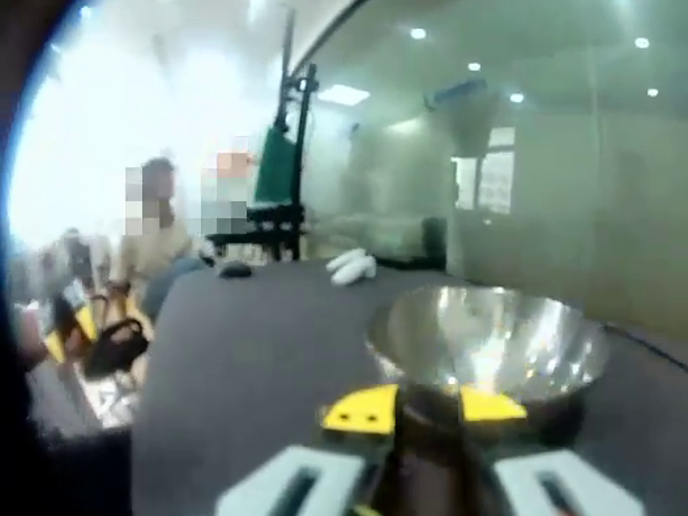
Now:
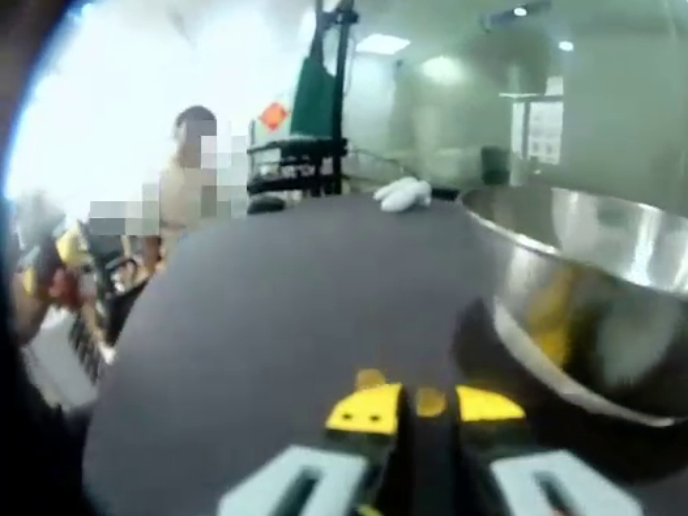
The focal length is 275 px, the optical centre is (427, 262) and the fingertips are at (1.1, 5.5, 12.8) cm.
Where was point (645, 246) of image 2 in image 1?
[504, 332]
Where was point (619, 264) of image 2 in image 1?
[485, 346]
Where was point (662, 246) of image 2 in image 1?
[517, 331]
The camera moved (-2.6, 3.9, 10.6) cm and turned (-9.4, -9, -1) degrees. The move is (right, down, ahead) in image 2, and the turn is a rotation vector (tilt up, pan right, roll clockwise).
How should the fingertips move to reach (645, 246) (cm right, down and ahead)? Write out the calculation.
In image 1: (504, 332)
Lens distortion: too large to triangulate
Depth ≈ 15.5 cm
Right of the camera ≈ 16.0 cm
Down from the camera ≈ -1.2 cm
From the fingertips = (right, down, depth) - fingertips = (16.0, -1.2, 15.5) - (1.1, 5.5, 12.8) = (14.9, -6.7, 2.7) cm
If I closed now, would that point be between the fingertips? no
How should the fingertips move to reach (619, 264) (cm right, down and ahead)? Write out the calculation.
In image 1: (485, 346)
Lens distortion: too large to triangulate
Depth ≈ 16.1 cm
Right of the camera ≈ 13.6 cm
Down from the camera ≈ 0.2 cm
From the fingertips = (right, down, depth) - fingertips = (13.6, 0.2, 16.1) - (1.1, 5.5, 12.8) = (12.5, -5.3, 3.3) cm
If I closed now, would that point be between the fingertips? no
